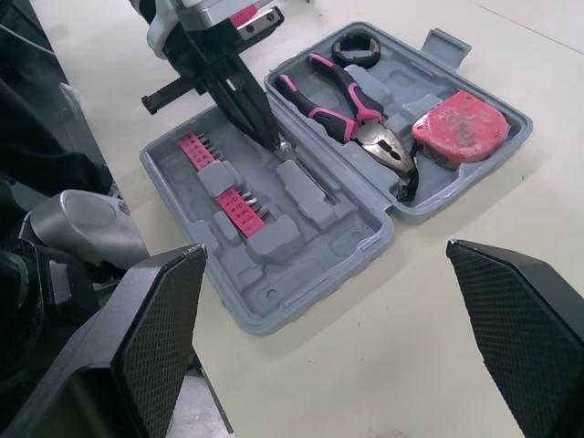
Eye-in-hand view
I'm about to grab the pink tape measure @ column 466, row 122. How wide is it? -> 5.9 cm.
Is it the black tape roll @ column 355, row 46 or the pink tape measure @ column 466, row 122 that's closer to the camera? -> The pink tape measure.
